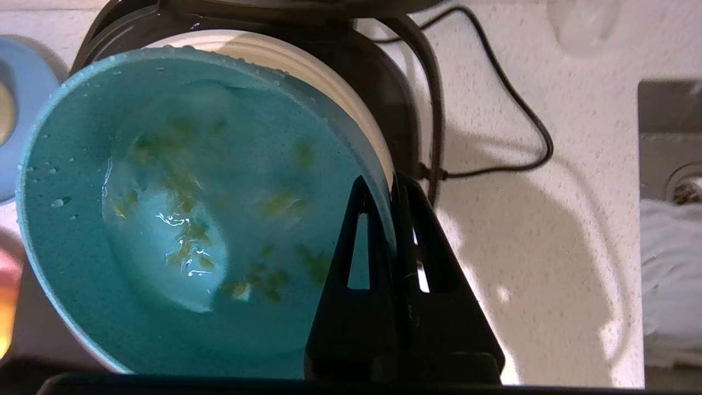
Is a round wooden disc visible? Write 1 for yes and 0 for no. 0
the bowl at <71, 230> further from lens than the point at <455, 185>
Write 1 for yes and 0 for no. 0
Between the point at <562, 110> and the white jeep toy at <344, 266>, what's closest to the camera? no white jeep toy visible
